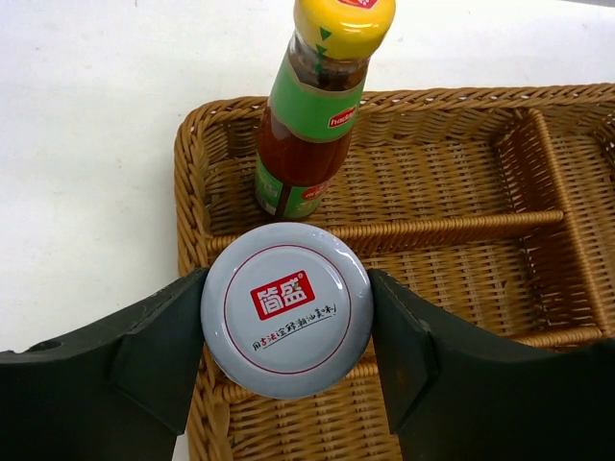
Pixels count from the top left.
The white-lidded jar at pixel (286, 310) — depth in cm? 12.6 cm.
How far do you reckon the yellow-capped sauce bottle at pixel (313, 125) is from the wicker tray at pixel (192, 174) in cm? 10.7 cm.
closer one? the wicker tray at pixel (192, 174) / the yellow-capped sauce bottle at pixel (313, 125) The yellow-capped sauce bottle.
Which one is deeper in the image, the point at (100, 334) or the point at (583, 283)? The point at (583, 283).
